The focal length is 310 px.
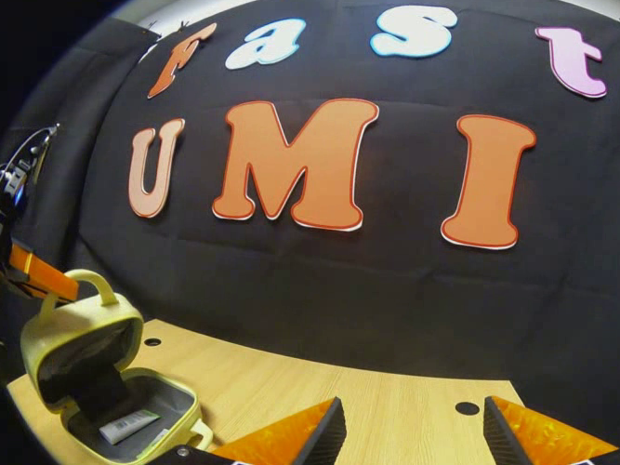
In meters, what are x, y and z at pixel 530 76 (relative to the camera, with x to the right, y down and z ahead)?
(0.404, -0.401, 0.422)

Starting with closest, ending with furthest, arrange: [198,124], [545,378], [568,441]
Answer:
[568,441]
[545,378]
[198,124]

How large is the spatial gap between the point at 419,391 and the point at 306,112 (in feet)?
2.389

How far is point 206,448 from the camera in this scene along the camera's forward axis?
0.328 meters

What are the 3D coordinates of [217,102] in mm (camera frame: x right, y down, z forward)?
(-271, -376, 690)

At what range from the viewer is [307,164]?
59.9 cm

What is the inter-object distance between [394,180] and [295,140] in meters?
0.230

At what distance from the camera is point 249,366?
0.657 meters

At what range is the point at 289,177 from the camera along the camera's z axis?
614mm

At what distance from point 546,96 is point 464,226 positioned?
376 millimetres

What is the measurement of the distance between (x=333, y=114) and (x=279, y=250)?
33.7 cm

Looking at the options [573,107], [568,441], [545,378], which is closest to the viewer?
[568,441]

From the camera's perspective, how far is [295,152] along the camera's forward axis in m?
0.607

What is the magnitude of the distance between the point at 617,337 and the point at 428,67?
82.9 cm

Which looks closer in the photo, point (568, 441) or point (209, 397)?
point (568, 441)

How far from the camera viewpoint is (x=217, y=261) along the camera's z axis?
71.0 centimetres

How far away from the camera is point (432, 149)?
51.4 centimetres

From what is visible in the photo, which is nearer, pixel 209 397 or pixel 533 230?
pixel 533 230

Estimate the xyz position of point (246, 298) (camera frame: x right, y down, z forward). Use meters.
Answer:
(-0.160, 0.170, 0.704)

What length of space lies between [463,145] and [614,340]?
2.078 feet

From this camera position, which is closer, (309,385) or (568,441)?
(568,441)

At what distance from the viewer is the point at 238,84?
67.1 cm

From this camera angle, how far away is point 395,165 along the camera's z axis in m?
0.541
